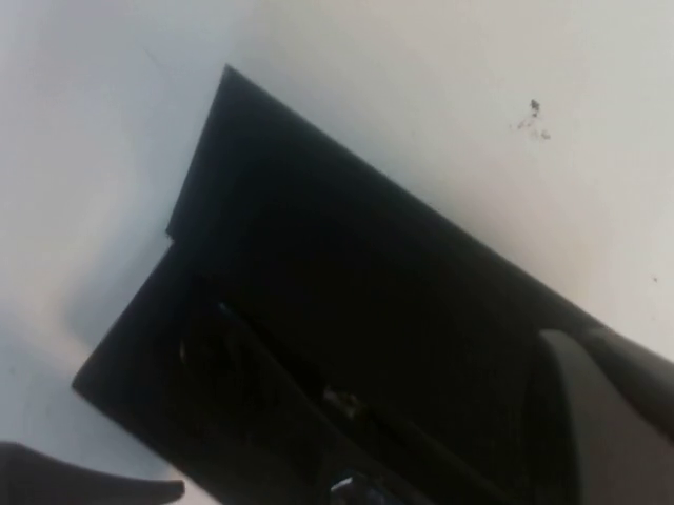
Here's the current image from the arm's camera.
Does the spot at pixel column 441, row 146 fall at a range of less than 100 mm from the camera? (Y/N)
N.
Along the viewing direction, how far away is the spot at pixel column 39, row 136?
Around 290 mm.
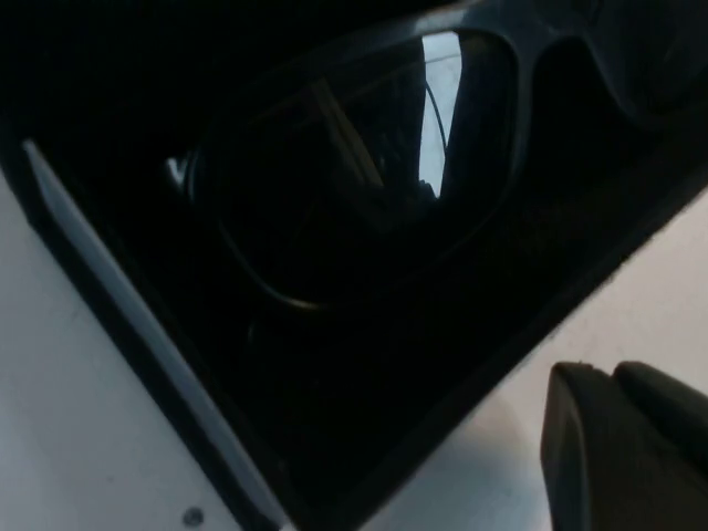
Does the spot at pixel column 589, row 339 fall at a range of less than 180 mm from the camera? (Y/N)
Y.
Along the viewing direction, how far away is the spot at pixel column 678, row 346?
Around 108 mm.
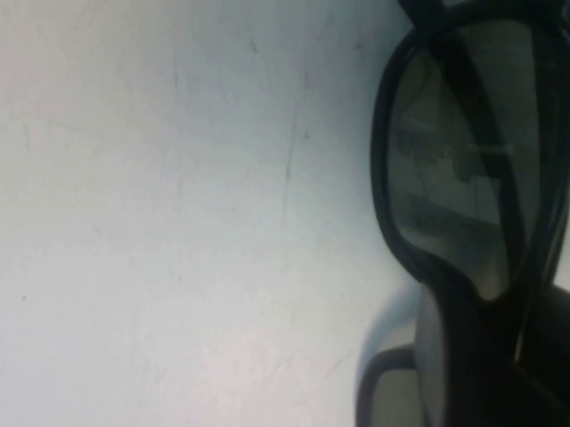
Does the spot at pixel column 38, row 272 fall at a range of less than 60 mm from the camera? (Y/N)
N.
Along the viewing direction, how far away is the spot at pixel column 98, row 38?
Around 114 mm.
